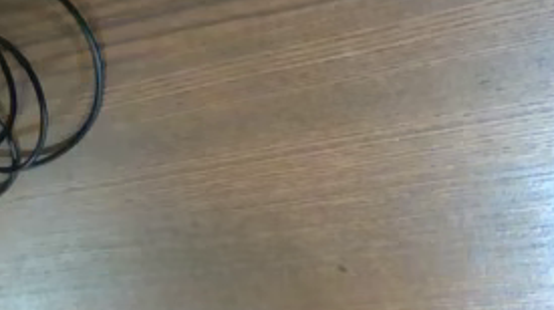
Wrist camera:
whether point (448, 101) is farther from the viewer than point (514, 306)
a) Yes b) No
b
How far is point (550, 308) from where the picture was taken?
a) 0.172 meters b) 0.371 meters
b
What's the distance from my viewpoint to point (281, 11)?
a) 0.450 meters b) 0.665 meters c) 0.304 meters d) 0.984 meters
c
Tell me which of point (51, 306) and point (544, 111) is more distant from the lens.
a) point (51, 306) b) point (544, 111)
a
